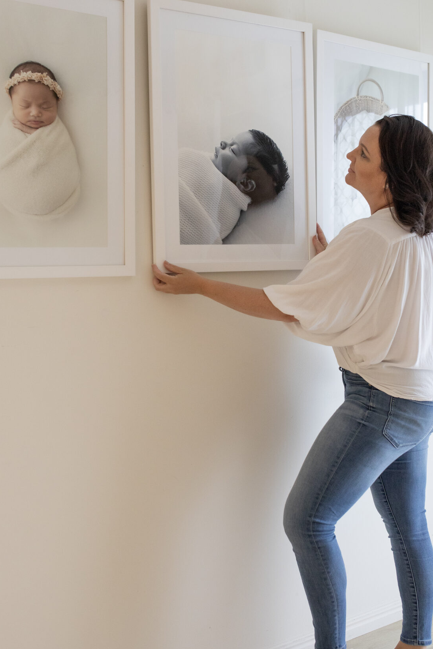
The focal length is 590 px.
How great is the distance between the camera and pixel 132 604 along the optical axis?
1639 mm

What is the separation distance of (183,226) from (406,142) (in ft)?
2.06

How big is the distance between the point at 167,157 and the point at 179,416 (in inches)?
28.4

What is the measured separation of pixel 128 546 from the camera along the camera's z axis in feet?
5.34

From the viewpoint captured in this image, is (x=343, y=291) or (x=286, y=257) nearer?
(x=343, y=291)

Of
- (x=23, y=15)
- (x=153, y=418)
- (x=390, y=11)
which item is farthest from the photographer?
(x=390, y=11)

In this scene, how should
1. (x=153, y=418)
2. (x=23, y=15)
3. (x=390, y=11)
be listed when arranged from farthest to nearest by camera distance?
1. (x=390, y=11)
2. (x=153, y=418)
3. (x=23, y=15)

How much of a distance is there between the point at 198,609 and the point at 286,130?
1.43m

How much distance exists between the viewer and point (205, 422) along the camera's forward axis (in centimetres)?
173

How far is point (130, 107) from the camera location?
151 centimetres

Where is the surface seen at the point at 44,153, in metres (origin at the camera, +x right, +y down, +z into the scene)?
(-0.42, -0.42, 1.42)

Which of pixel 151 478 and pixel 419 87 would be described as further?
pixel 419 87

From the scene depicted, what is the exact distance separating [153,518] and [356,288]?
84 cm

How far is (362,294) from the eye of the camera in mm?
1441

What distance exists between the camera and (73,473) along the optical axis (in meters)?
1.55

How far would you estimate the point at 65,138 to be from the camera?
1.44m

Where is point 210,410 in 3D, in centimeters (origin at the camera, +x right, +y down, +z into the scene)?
(-2, 25, 174)

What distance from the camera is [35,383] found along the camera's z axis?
4.88 ft

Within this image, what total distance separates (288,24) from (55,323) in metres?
1.11

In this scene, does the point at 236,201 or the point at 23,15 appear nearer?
the point at 23,15

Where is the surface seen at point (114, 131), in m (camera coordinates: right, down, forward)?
(-0.26, -0.50, 1.50)

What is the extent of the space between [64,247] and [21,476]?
1.89 ft

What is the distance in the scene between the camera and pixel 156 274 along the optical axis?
5.19 ft
